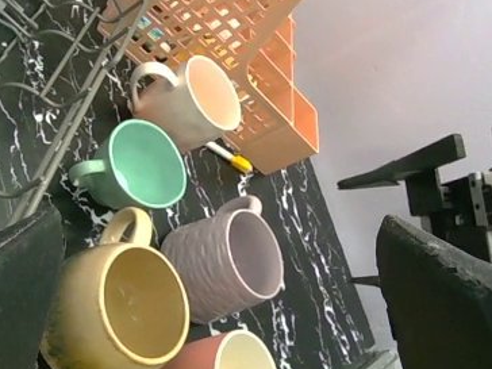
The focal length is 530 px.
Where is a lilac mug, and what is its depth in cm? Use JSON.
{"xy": [225, 256], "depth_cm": 47.6}
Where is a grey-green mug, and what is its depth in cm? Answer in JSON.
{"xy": [134, 168], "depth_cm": 52.1}
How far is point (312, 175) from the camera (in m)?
0.899
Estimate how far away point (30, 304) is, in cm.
12.4
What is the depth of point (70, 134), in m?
0.388
